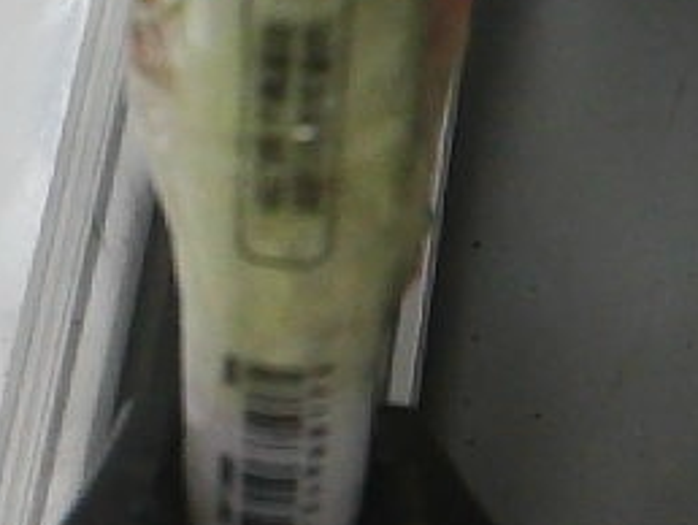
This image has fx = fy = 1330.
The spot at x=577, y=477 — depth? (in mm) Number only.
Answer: 1040
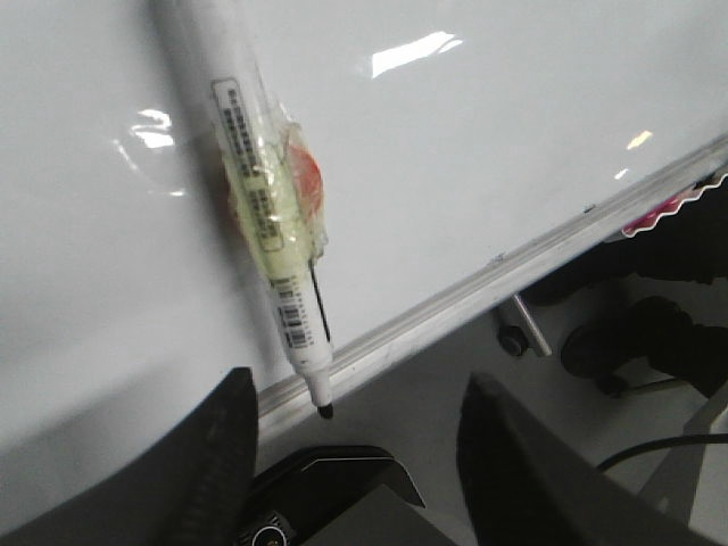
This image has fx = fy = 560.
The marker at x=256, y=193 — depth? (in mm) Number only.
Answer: 151
